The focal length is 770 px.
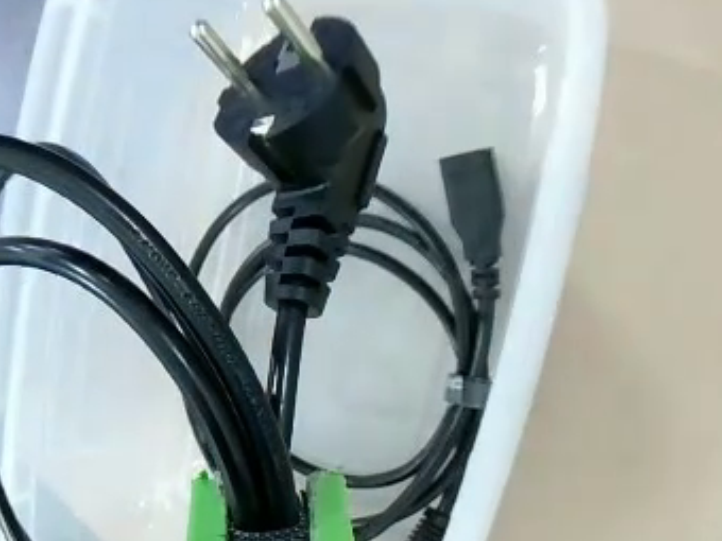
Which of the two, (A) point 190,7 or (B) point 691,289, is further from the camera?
(A) point 190,7

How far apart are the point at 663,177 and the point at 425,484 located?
166 mm

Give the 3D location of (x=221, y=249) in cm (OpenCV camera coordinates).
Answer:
(-6.8, -1.1, 37.3)

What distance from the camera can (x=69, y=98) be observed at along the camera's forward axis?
29.9cm

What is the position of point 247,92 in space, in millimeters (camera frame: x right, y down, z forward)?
(-22, -35, 146)

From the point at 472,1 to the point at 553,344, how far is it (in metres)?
0.15

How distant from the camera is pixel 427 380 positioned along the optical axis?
13.41 inches

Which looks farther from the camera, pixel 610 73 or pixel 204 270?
pixel 204 270

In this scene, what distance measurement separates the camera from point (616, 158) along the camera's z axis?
32.1 cm

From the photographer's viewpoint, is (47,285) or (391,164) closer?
(47,285)

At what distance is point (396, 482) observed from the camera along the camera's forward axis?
0.33 meters

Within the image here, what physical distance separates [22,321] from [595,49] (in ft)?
0.81

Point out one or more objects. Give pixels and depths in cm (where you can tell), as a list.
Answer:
- bundled black power cable (128, 264)
- round two-pin plug (298, 105): 14.7 cm
- blocky connector (472, 202): 30.5 cm

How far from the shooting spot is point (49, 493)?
0.34 meters

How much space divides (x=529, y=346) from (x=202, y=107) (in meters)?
0.21

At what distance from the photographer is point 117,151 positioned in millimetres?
335

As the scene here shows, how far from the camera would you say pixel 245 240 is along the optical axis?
1.205 ft

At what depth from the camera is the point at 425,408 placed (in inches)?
13.43
